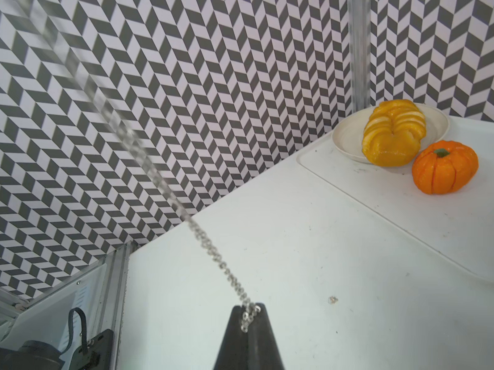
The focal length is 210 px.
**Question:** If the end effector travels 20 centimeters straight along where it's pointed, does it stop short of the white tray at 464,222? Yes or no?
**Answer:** no

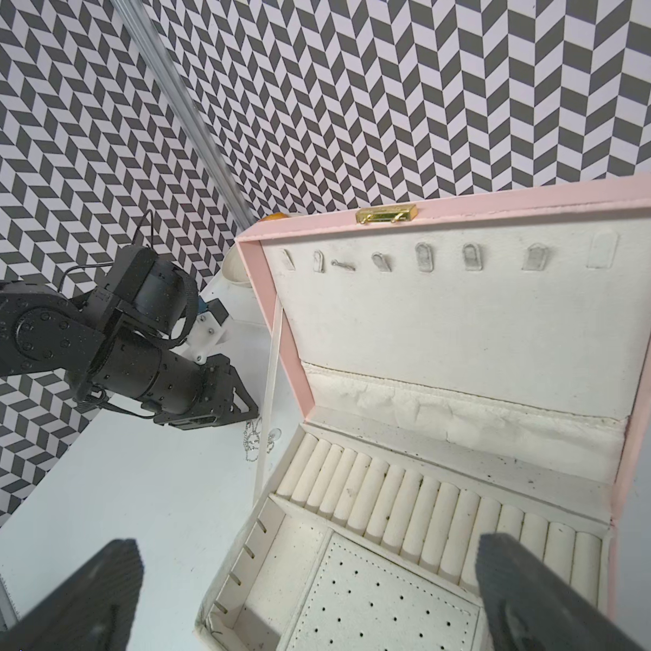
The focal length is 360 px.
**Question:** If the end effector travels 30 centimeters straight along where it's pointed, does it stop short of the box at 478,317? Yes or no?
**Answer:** no

